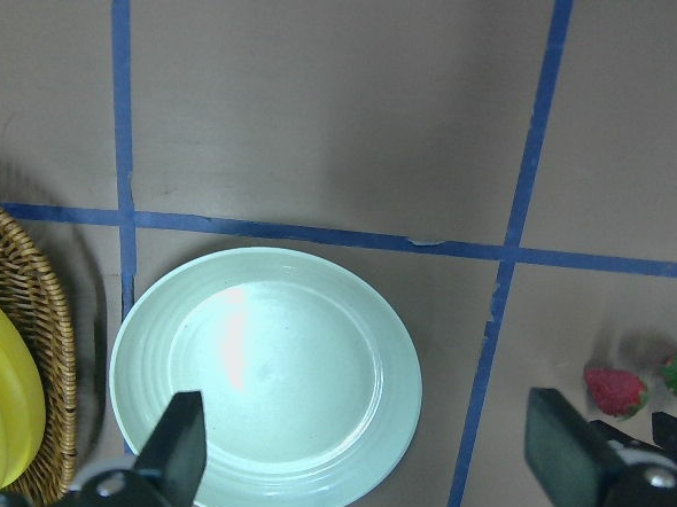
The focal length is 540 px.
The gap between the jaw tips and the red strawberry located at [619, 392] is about 25.1 centimetres.
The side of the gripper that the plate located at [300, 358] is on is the left.
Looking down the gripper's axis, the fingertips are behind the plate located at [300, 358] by 18.5 centimetres.
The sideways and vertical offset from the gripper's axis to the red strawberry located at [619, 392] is 17.0 centimetres to the right and 7.2 centimetres down.
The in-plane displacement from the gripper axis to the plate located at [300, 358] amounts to 3.2 centimetres to the left and 5.6 centimetres down.
